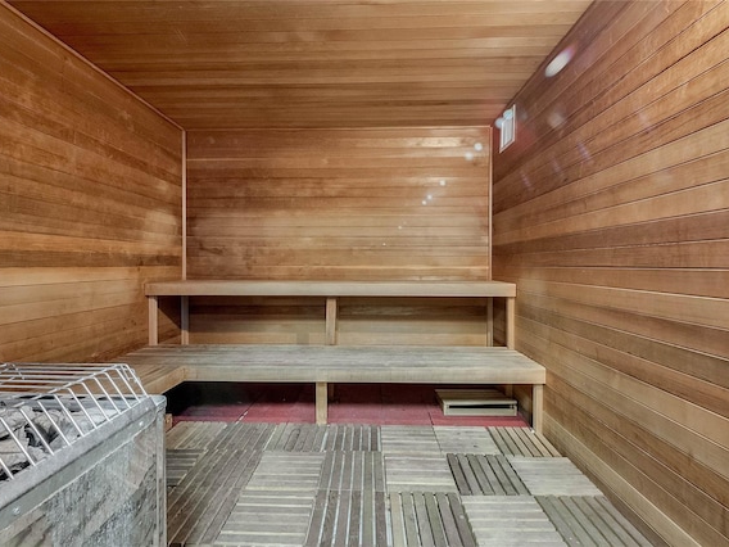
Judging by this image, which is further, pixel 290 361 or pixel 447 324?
pixel 447 324

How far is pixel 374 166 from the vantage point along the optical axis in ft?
10.2

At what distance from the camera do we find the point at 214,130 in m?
3.17

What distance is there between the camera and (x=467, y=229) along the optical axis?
3.12 m

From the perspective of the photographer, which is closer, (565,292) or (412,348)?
(565,292)

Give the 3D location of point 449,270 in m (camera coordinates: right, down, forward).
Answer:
(0.70, -0.03, 3.14)

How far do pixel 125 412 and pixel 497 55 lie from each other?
7.46 feet

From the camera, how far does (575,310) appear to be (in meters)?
1.89

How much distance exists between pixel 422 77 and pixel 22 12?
1928 millimetres

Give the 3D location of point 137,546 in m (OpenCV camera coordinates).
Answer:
(-0.62, 0.74, 1.05)

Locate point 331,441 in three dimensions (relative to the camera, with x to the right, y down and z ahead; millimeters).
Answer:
(-189, 969, 2220)

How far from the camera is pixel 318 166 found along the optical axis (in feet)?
10.3

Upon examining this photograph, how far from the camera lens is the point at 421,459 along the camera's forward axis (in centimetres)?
200

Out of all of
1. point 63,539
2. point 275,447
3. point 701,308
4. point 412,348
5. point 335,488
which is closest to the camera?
point 63,539

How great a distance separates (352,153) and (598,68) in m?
1.83

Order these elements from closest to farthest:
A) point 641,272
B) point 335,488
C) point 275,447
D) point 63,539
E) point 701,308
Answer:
point 63,539 < point 701,308 < point 641,272 < point 335,488 < point 275,447

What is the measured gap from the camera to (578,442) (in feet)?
6.18

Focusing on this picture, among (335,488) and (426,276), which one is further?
(426,276)

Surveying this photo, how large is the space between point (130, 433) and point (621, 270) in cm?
180

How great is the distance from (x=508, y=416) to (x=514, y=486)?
2.94ft

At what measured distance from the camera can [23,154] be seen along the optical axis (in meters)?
1.75

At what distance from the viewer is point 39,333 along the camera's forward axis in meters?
1.83

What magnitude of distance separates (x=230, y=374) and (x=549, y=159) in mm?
2229
